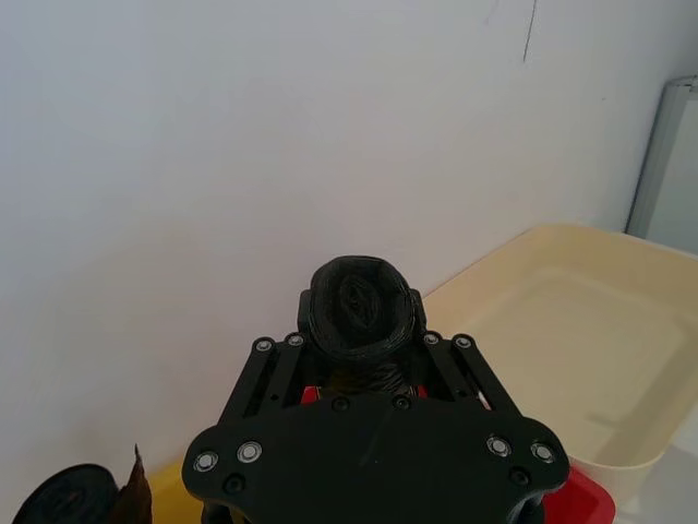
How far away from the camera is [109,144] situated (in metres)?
0.247

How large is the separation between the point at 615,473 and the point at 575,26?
0.449 meters

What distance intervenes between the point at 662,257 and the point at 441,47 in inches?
14.56

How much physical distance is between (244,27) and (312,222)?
0.486ft

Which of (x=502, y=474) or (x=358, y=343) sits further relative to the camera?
(x=358, y=343)

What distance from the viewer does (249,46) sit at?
0.899 ft

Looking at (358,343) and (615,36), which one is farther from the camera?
(615,36)

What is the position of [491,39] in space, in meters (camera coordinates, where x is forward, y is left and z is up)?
(0.402, -0.132, 0.203)

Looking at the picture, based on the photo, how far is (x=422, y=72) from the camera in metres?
0.367

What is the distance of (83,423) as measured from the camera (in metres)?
0.294

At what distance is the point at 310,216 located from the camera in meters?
0.350

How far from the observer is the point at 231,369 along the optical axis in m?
0.355

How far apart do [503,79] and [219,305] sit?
35.0cm

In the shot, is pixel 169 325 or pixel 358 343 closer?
pixel 358 343

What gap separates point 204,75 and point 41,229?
0.428ft

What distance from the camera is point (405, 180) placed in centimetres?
40.0

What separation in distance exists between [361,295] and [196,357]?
0.714 ft

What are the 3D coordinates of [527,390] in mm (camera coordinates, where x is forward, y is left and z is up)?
(440, -182, -139)

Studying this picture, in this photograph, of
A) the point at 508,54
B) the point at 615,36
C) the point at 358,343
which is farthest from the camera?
the point at 615,36

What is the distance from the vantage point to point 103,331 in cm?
28.2

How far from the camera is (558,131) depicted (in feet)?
1.741

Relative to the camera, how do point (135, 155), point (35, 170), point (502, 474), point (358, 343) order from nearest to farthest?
1. point (502, 474)
2. point (358, 343)
3. point (35, 170)
4. point (135, 155)

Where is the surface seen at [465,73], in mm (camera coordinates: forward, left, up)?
(398, -106, 169)
